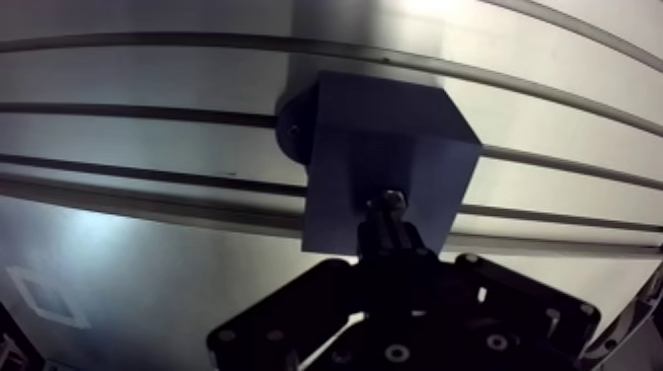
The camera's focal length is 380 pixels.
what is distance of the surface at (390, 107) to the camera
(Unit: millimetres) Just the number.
174
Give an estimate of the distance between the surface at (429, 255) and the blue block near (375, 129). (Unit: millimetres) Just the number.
55
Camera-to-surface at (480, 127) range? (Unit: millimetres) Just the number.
225
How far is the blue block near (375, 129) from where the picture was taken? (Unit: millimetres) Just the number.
154
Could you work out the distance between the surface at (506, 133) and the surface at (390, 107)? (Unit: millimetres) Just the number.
105
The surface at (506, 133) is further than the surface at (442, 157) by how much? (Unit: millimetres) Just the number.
67
